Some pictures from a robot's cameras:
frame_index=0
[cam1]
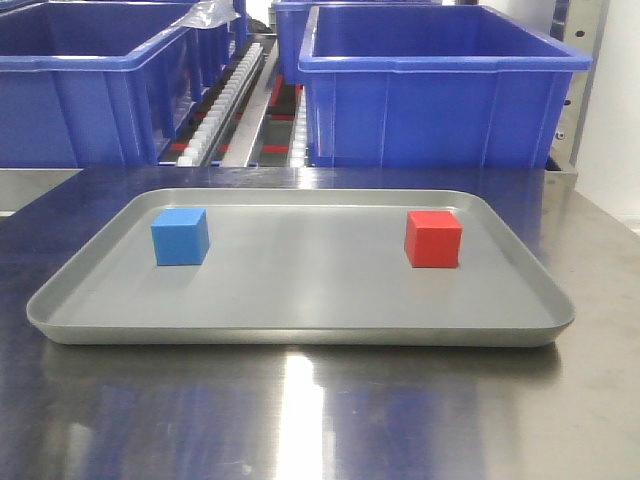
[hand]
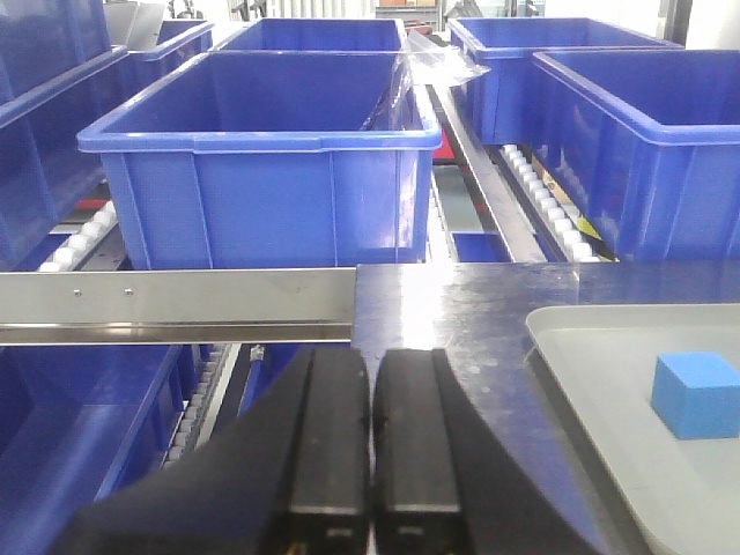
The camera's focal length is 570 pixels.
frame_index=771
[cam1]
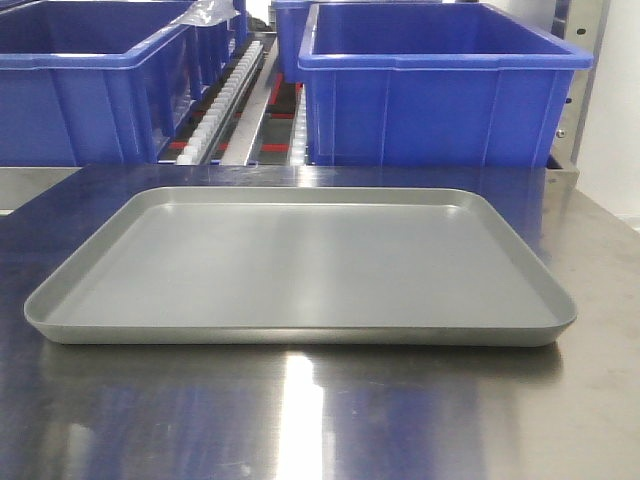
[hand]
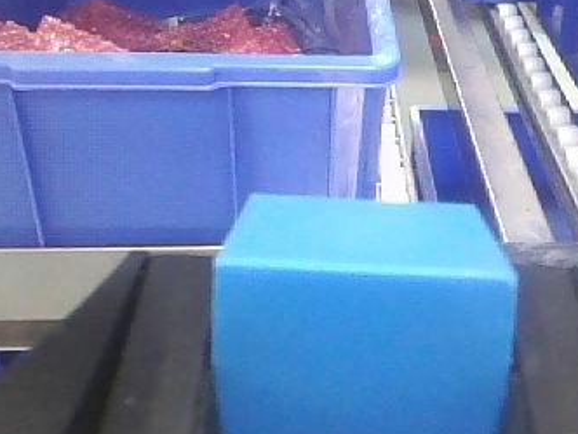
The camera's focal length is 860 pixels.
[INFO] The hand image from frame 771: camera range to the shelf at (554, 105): 80.5cm.
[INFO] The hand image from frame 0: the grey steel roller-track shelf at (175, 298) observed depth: 61.6cm.
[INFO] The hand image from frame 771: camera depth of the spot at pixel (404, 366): 10.1cm.
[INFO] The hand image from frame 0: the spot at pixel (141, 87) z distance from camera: 100.6cm.
